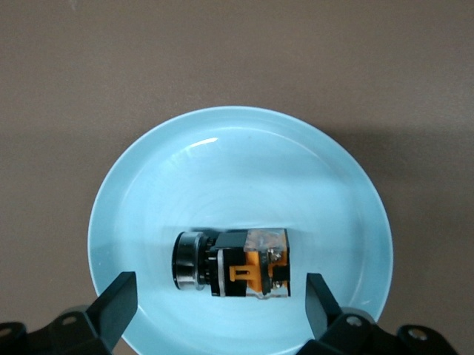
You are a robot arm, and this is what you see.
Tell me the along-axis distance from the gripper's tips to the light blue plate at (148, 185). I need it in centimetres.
Looks like 2.3cm.

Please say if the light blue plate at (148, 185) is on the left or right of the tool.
Left, as far as I can tell.

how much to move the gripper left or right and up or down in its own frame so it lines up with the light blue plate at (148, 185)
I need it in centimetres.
Shift 4.7cm to the left and 5.8cm up.

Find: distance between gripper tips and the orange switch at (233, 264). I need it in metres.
Distance is 0.020m.

